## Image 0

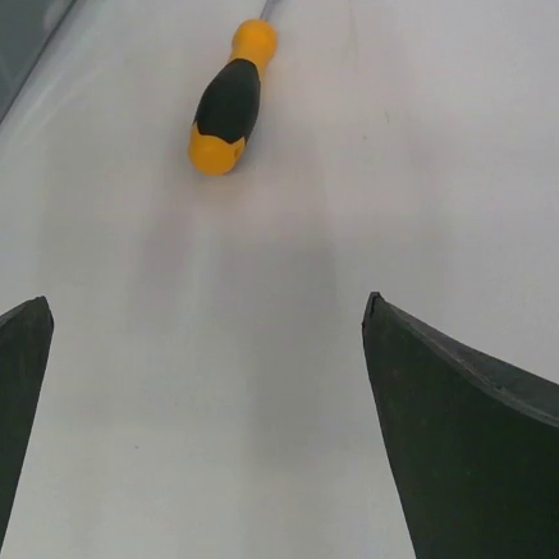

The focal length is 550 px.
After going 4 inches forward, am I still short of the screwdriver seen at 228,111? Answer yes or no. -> Yes.
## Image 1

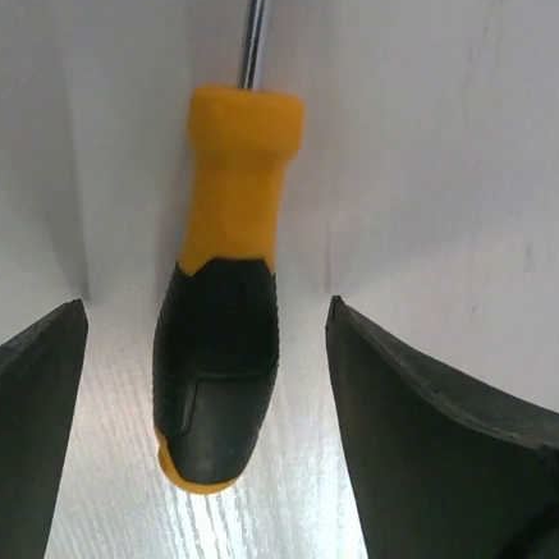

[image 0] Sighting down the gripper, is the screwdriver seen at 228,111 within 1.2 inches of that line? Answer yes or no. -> No.
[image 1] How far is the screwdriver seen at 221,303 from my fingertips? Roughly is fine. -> About 1 inch.
